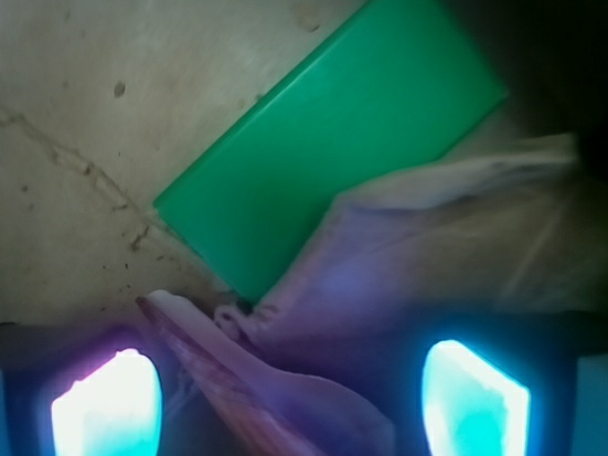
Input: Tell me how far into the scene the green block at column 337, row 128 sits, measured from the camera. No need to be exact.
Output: It's 63 mm away.
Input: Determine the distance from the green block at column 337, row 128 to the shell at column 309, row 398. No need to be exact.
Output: About 52 mm apart.
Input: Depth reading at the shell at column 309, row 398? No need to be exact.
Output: 73 mm.
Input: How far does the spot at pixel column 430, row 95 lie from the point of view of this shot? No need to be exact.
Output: Looks like 65 mm.
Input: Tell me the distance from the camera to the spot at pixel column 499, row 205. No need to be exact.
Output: It's about 78 mm away.
